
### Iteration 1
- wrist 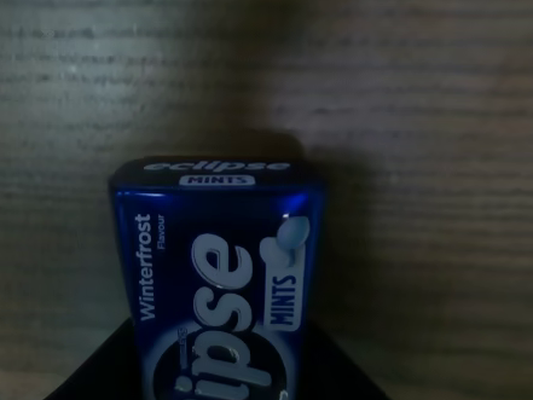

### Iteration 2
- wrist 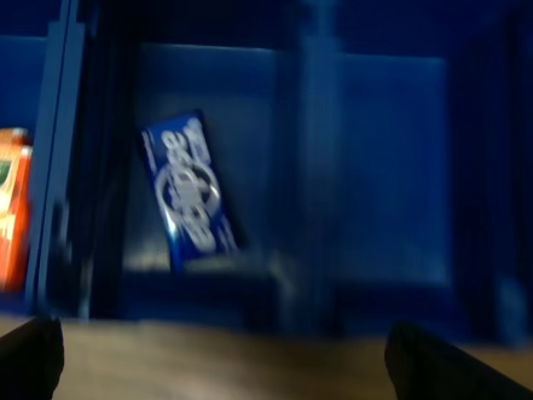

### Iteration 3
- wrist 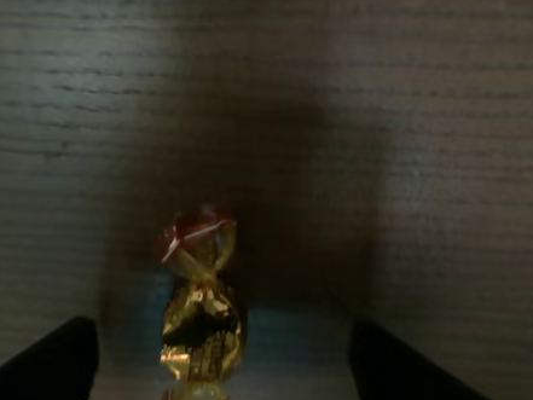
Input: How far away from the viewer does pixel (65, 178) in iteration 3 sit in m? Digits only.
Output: 0.087
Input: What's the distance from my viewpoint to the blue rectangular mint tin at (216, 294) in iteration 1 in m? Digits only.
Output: 0.065
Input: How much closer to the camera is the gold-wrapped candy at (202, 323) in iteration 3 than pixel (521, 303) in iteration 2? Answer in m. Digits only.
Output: 0.099
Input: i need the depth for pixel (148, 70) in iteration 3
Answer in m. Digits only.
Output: 0.082
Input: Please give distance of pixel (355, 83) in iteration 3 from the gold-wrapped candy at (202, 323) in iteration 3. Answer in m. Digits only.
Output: 0.060
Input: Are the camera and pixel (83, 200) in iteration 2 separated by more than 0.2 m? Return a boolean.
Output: false
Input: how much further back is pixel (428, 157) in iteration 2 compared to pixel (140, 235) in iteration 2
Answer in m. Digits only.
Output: 0.031
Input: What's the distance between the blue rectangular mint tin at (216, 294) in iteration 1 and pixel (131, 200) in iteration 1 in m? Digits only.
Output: 0.021
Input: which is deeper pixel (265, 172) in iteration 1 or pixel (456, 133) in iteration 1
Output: pixel (456, 133) in iteration 1
